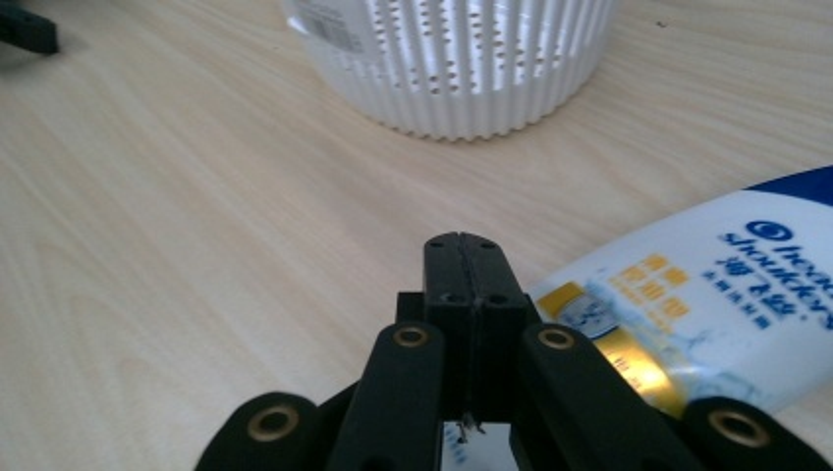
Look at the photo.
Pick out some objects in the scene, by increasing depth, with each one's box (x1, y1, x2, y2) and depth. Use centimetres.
1. black plastic part: [519, 324, 703, 471], 6.5 cm
2. black plastic part: [682, 398, 831, 471], 6.6 cm
3. black plastic part: [326, 322, 444, 471], 6.7 cm
4. black plastic part: [196, 392, 318, 471], 7.2 cm
5. black plastic part: [424, 234, 538, 422], 10.0 cm
6. white plastic basket: [285, 0, 619, 139], 15.0 cm

